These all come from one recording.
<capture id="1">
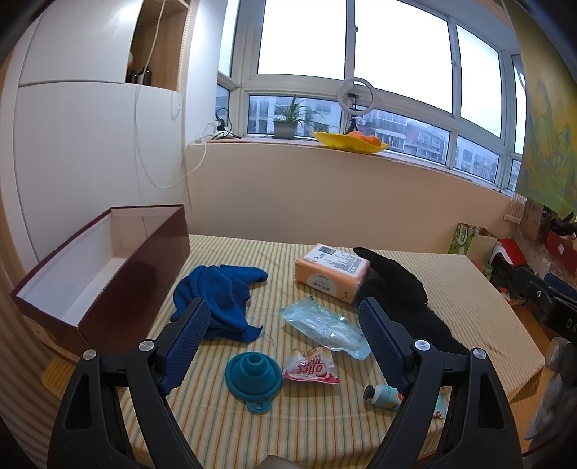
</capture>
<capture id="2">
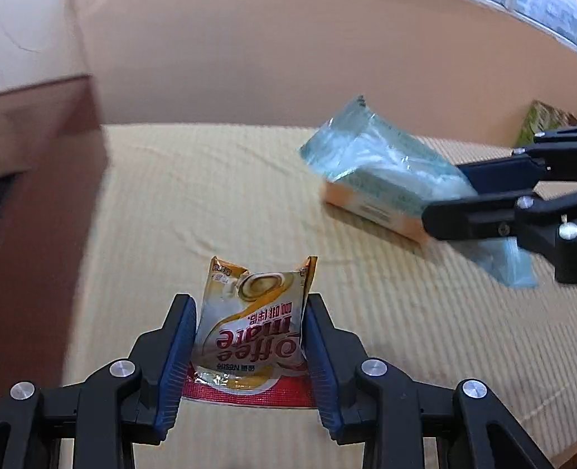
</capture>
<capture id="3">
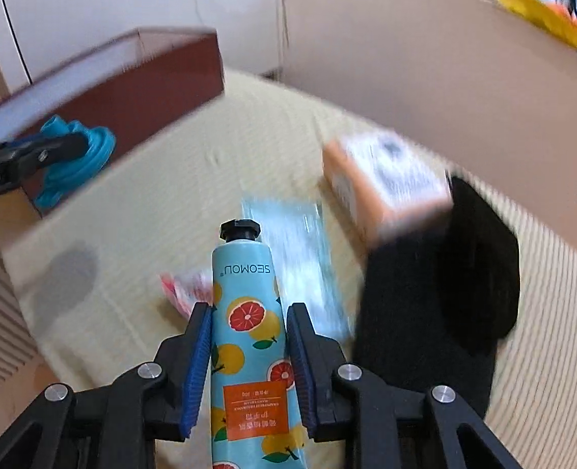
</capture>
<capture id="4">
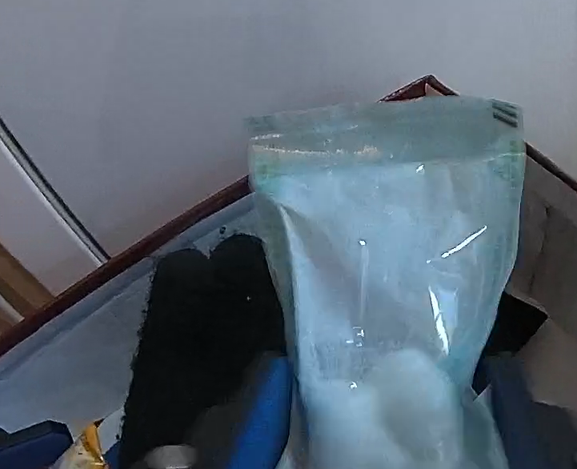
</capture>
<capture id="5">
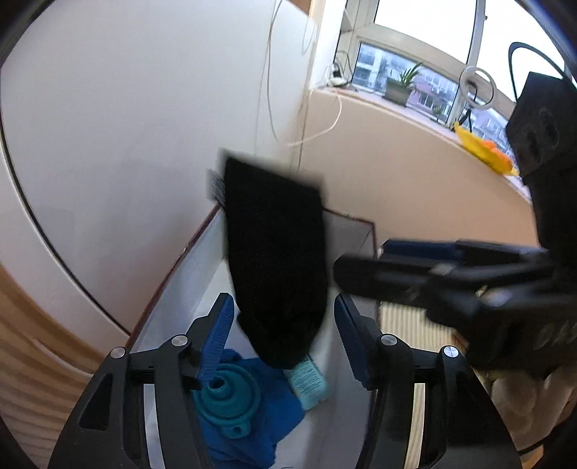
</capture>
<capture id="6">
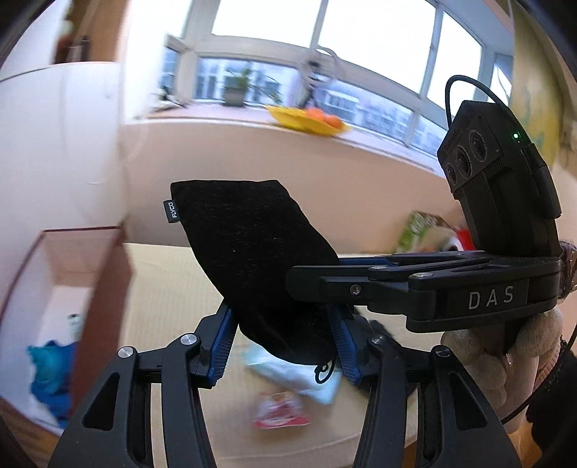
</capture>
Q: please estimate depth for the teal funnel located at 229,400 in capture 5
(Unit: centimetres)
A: 14.1
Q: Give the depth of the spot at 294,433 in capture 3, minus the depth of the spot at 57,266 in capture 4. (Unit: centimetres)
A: -19.2
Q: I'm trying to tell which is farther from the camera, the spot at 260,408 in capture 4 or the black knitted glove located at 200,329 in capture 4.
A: black knitted glove located at 200,329 in capture 4
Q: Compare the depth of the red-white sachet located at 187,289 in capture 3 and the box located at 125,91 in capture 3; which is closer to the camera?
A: red-white sachet
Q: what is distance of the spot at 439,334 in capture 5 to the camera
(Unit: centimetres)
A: 26.1
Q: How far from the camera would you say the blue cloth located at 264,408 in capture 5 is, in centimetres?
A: 15.4
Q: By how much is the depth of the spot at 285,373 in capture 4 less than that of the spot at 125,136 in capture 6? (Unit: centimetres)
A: 38.2
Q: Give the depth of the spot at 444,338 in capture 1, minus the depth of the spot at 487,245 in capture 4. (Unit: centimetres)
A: 10.9
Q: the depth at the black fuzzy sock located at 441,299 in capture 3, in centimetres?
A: 20.2
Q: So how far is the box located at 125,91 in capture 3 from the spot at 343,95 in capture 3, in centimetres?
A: 56.2
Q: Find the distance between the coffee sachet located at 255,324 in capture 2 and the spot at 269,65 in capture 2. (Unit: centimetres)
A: 60.6
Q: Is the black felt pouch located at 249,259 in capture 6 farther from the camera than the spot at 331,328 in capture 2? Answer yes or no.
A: Yes.
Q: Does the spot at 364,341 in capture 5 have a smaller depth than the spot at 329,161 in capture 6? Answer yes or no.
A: Yes.
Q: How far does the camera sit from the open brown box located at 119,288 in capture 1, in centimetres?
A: 18.0
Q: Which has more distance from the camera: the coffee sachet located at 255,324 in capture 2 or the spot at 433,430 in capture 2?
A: coffee sachet located at 255,324 in capture 2
